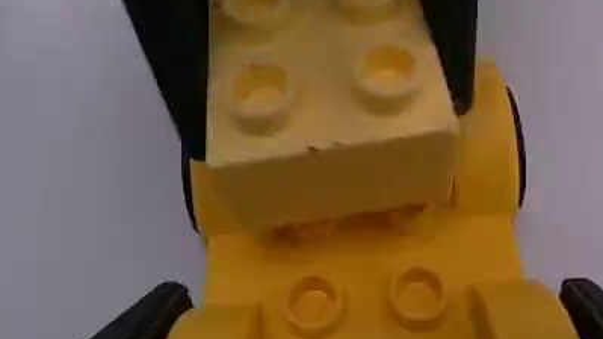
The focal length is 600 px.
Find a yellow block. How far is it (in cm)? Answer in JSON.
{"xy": [333, 121], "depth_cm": 7.8}
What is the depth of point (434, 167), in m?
0.083
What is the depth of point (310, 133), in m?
0.077
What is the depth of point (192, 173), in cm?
10.1
